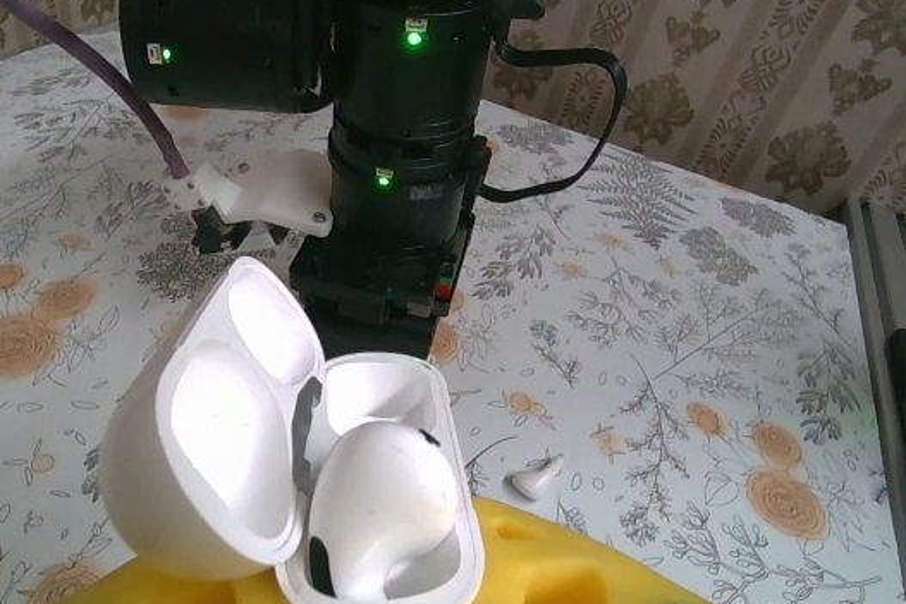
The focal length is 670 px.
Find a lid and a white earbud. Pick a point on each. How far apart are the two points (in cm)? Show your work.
Lid: at (195, 470), depth ≈ 5.7 cm
White earbud: at (385, 498), depth ≈ 6.3 cm
Difference across the image ≈ 1.7 cm
Depth difference = 6.3 − 5.7 = 0.6 cm
Distance = √(difference across the image² + depth difference²) = √(1.7² + 0.6²) = 1.8 cm
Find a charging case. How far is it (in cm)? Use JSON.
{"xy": [222, 436], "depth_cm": 6.7}
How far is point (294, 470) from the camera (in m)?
0.074
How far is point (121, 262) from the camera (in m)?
0.401
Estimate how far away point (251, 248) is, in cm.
31.9
